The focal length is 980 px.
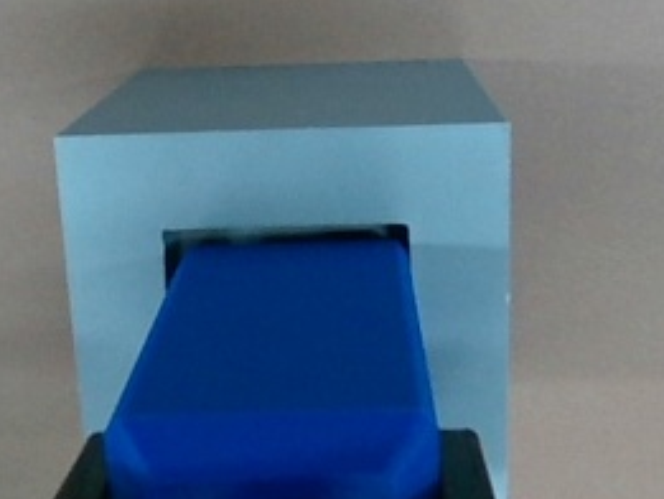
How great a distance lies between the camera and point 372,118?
19.6 centimetres

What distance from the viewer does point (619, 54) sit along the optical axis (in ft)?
0.859

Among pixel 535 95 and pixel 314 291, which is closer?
pixel 314 291

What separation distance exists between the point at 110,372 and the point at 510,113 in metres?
0.129

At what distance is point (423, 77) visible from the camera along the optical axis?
9.30 inches

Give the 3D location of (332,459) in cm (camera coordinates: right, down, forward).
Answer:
(0.0, 2.9, 14.2)

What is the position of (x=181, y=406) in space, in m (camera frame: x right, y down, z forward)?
(-0.022, 0.022, 0.148)

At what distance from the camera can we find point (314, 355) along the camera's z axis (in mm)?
161

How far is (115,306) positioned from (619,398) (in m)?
0.164

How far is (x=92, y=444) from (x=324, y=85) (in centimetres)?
11.3

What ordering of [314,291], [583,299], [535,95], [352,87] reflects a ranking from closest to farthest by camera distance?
[314,291]
[352,87]
[535,95]
[583,299]

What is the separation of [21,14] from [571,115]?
6.01 inches

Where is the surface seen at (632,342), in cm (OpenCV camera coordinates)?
(8.8, 2.7, 29.1)

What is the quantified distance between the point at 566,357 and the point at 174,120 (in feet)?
0.486

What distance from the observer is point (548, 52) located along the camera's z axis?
0.262 meters

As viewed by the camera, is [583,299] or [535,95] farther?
[583,299]

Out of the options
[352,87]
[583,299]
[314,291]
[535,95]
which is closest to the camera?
[314,291]

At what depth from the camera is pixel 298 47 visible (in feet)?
0.861

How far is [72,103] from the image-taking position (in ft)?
0.881

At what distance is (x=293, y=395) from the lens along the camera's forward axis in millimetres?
149

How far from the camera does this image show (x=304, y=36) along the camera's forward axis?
0.858ft

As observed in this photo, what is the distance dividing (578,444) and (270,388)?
176 mm
